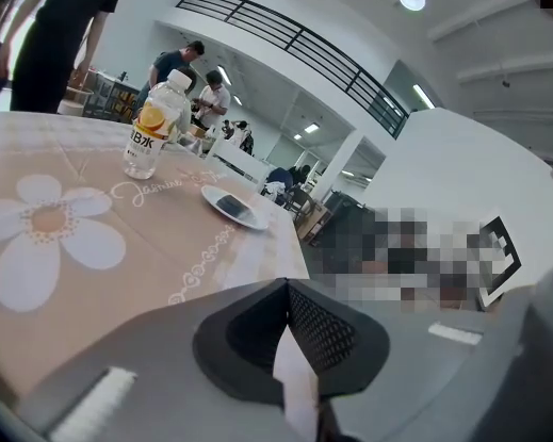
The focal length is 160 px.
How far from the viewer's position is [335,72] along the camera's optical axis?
235.6 centimetres

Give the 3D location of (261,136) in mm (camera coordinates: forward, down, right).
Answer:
(4743, -2702, -510)

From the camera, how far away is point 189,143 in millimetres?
1493

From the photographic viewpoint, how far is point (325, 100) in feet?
8.20

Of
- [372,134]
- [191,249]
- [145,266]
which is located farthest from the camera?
[372,134]

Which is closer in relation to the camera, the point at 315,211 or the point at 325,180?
the point at 315,211

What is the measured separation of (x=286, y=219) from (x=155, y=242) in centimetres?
42.2

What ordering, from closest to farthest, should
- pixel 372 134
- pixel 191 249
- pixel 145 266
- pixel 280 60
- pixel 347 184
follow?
pixel 145 266
pixel 191 249
pixel 280 60
pixel 372 134
pixel 347 184

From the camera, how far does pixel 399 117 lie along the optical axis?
2607 millimetres

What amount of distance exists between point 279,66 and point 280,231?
11.249 ft

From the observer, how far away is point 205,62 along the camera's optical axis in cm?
296.9

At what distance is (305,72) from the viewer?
2.29 meters

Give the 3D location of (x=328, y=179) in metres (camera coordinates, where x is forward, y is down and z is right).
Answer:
(3.086, -0.839, 1.063)

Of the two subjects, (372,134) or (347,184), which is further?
(347,184)

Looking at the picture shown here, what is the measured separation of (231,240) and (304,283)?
195mm

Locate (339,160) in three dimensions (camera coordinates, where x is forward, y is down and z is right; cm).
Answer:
(296.3, -122.4, 127.7)

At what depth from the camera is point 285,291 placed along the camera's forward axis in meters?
0.10

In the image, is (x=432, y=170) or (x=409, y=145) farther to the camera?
(x=409, y=145)

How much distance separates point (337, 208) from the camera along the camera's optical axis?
2494mm

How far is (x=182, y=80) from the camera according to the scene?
0.18 metres

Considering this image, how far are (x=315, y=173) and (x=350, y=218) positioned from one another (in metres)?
2.64

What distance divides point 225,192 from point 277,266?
0.23m

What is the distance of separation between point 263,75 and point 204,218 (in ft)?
13.40
